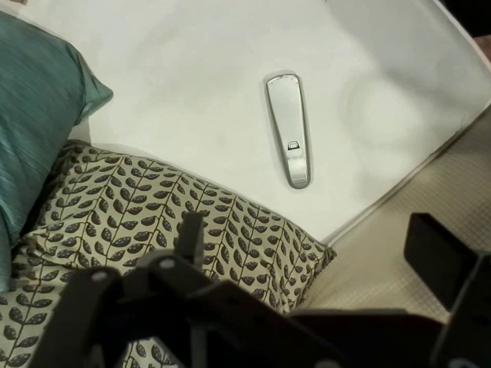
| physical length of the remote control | 17 cm. |
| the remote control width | 4 cm. |
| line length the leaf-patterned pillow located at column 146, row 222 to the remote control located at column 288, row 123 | 24 cm. |
